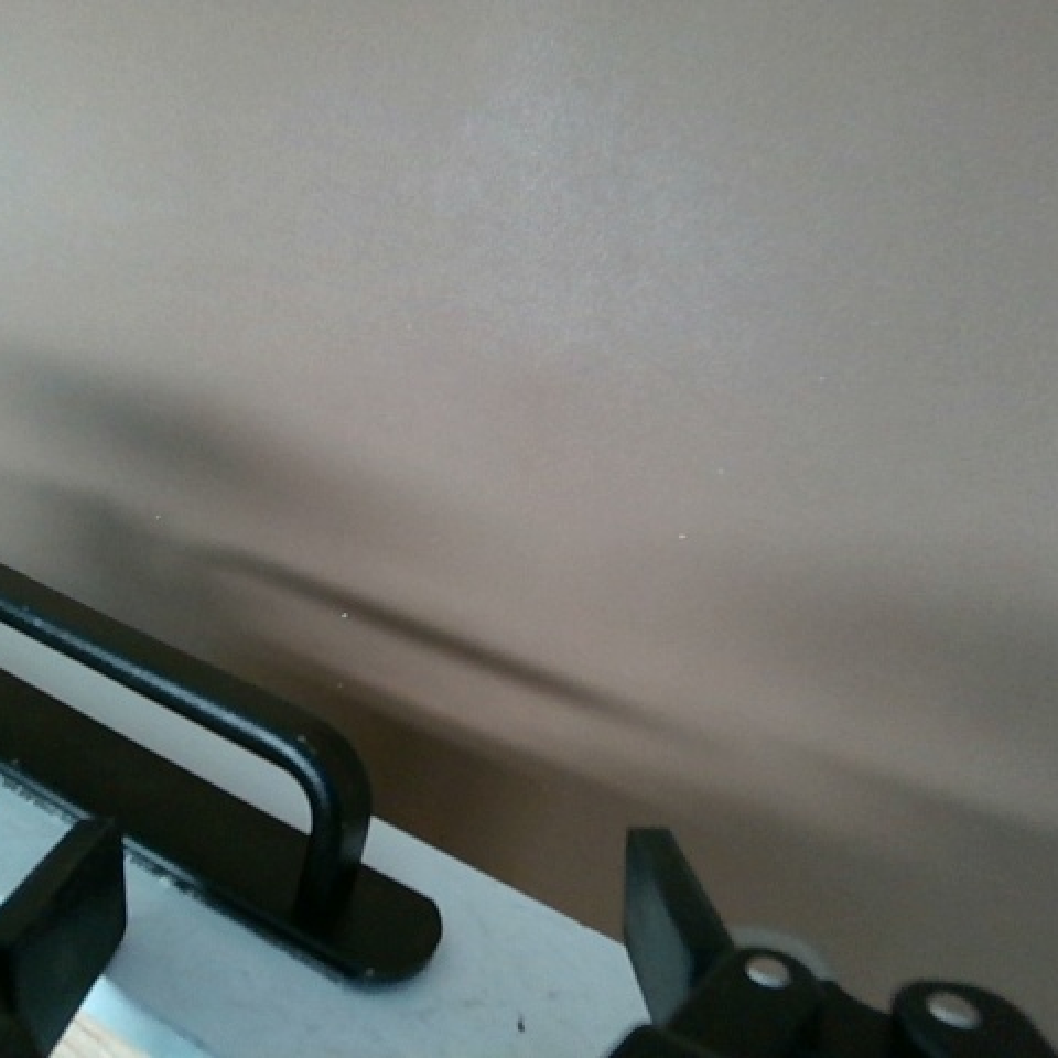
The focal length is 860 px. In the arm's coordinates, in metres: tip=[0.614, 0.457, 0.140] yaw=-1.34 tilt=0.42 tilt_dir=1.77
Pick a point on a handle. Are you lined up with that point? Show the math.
Handle: at (199, 693)
Spot straight below the gripper: (381, 842)
Offset right in the image ≈ -0.034 m
Offset up in the image ≈ 0.029 m
Image right, in the arm's axes = (cos(yaw), sin(yaw)) = (cos(-1.34), sin(-1.34)) = (0.229, -0.973)
Image up, in the arm's axes = (-sin(yaw), cos(yaw)) = (0.973, 0.229)
Move = offset right * image right + offset up * image up = -0.034 * (0.229, -0.973) + 0.029 * (0.973, 0.229) = (0.020, 0.040) m
Goal = tip + move = (0.614, 0.457) + (0.020, 0.040) = (0.634, 0.497) m
Length of the move = sqrt(0.020^2 + 0.040^2) = 0.045 m
Lined up (within 0.02 m)? 0.045 >= 0.02, so no
